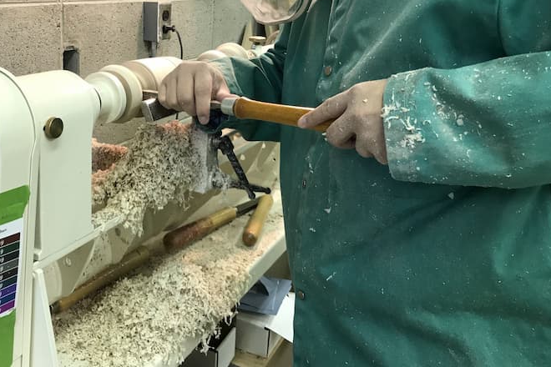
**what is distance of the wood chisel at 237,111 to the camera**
About 45.8 inches.

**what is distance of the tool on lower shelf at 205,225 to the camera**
About 61.3 inches.

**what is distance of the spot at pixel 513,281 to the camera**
About 41.0 inches.

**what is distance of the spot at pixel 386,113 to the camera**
About 38.3 inches.

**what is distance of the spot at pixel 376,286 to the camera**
About 44.5 inches.

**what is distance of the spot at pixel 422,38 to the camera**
About 40.9 inches.

